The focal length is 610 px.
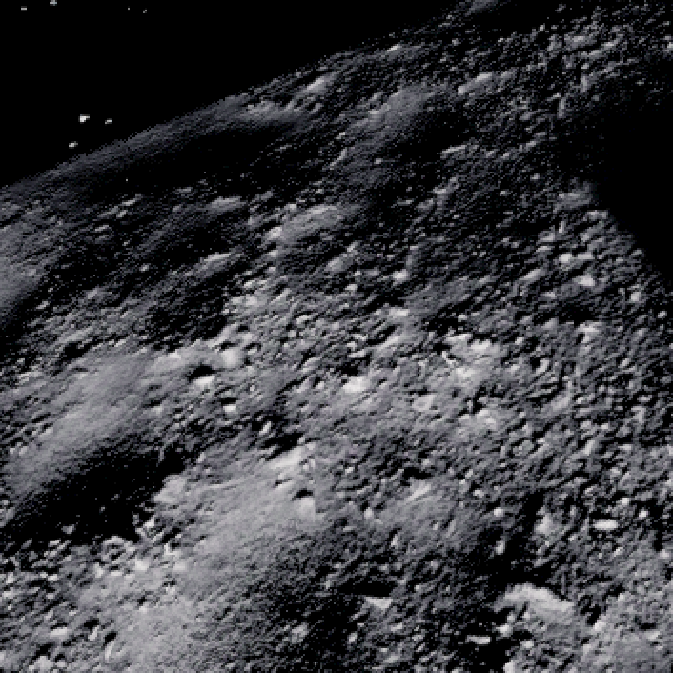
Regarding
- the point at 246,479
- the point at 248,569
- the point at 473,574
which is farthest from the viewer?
the point at 246,479

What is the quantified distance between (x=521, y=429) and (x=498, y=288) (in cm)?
61

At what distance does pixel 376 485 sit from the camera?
7.33 ft

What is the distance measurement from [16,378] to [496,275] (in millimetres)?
2245

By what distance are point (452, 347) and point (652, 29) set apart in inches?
97.3

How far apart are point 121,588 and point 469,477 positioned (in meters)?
1.28

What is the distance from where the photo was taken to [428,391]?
7.75ft

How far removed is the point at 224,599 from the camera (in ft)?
7.11

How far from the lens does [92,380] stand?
277cm

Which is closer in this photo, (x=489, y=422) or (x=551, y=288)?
(x=489, y=422)

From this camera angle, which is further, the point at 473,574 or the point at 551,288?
the point at 551,288

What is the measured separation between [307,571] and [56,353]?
1600 mm

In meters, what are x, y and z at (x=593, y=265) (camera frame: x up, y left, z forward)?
(0.30, -1.05, 2.51)

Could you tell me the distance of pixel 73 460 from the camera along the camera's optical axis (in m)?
2.58

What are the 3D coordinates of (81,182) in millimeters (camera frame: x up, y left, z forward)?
(960, 1581, 3632)

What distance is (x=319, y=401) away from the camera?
8.03 feet

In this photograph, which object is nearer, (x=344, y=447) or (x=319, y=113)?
(x=344, y=447)

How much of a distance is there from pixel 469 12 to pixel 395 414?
9.87 feet

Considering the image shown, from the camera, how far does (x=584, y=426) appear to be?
2167 mm

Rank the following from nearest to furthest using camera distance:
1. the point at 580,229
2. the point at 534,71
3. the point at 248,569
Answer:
the point at 248,569, the point at 580,229, the point at 534,71

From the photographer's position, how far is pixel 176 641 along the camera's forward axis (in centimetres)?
214

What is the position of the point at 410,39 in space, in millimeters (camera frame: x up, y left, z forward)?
(1990, -501, 3850)

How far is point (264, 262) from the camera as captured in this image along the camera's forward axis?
2.90 metres
